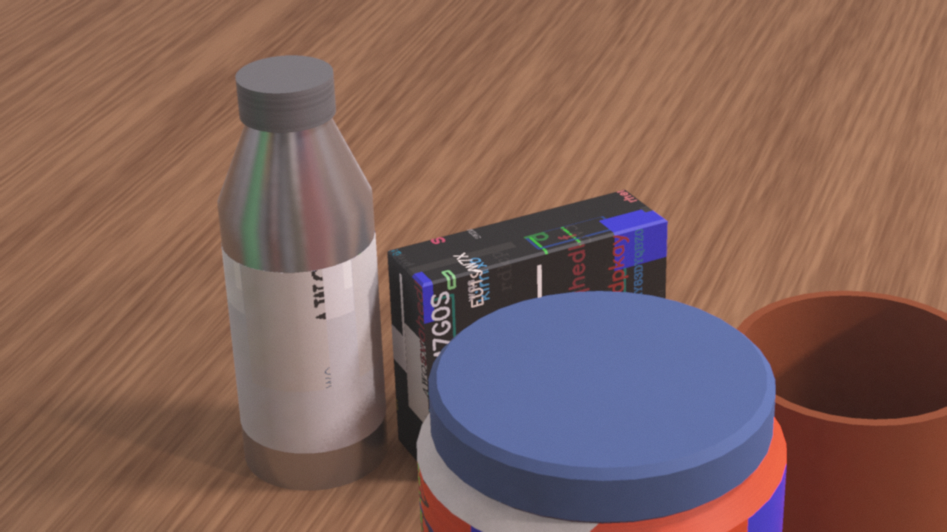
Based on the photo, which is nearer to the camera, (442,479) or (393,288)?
(442,479)

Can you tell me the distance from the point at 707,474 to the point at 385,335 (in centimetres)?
30.3

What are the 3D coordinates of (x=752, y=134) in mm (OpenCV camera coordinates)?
(129, -61, 834)

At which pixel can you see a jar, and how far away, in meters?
[601, 422], 0.404 meters

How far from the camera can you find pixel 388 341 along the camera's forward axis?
2.234ft

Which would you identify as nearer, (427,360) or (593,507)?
(593,507)

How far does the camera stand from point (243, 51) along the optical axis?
0.943 metres

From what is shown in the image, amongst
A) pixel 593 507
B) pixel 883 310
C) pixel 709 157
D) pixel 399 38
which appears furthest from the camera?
pixel 399 38

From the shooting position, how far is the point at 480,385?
41.9 cm

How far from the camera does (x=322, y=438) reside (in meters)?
0.589

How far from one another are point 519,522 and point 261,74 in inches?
8.12

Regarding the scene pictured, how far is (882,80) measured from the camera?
0.885 m

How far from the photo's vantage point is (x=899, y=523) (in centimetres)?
50.0

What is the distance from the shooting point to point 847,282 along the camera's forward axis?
0.710 m

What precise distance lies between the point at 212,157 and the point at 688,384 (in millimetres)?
454

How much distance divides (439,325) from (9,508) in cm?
15.6

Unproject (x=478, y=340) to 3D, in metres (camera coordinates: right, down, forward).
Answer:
(0.001, 0.018, 0.436)

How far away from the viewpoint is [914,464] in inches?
19.35
